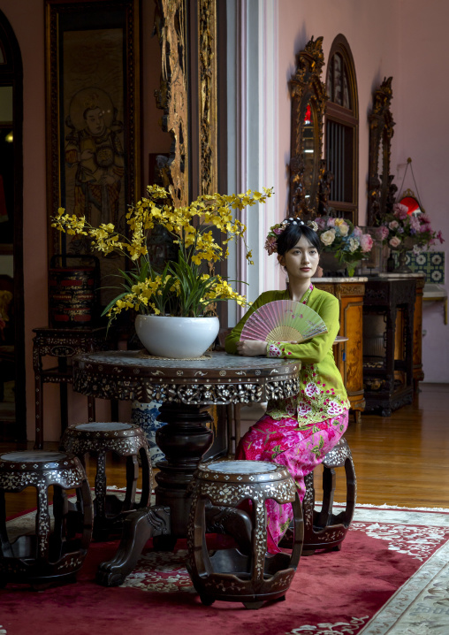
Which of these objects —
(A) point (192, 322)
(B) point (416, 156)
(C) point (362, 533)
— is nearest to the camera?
(A) point (192, 322)

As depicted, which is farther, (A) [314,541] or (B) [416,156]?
(B) [416,156]

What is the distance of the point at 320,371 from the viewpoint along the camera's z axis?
20.0 feet

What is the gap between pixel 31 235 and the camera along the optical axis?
10.1 meters

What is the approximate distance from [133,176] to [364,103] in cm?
492

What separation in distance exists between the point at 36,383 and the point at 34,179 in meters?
1.47

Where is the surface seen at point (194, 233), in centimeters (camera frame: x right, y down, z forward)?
(-11, -32, 580)

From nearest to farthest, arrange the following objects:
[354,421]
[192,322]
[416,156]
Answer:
1. [192,322]
2. [354,421]
3. [416,156]

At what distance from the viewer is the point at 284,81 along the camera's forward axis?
10294 mm

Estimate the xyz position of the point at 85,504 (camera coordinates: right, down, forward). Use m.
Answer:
(-0.49, 0.66, 5.50)

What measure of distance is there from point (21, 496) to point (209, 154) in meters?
2.39

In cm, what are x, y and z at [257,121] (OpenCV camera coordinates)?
(20, -118, 938)

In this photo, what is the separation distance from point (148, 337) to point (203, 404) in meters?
0.35

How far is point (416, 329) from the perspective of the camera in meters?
13.8

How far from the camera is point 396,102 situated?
15.6 meters

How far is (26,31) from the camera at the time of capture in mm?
9968

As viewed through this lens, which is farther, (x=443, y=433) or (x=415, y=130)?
(x=415, y=130)

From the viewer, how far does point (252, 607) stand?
5.01 meters

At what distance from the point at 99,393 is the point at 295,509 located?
30.2 inches

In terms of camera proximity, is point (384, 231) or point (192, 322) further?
point (384, 231)

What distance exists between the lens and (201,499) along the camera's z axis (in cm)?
500

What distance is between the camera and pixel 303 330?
19.4 ft

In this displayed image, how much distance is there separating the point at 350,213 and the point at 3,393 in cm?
431
